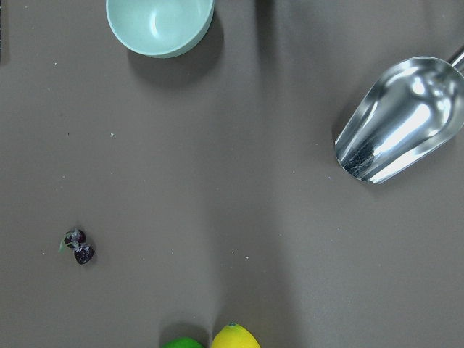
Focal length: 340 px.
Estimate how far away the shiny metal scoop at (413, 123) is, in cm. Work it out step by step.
Real span ~ 9.9 cm
Edges: (382, 74), (431, 151)
Span in pixels = sqrt((431 - 382)**2 + (151 - 74)**2) = 91 px
Distance from the camera = focal length * real span / span in pixels = 340 * 9.9 / 91 = 37.0 cm
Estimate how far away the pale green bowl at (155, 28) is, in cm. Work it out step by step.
Real span ~ 11.4 cm
Edges: (112, 29), (207, 29)
Span in pixels = 207 - 112 = 95 px
Distance from the camera = focal length * real span / span in pixels = 340 * 11.4 / 95 = 40.8 cm
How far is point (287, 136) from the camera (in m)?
0.416
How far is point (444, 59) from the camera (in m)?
0.383
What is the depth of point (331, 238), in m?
0.406
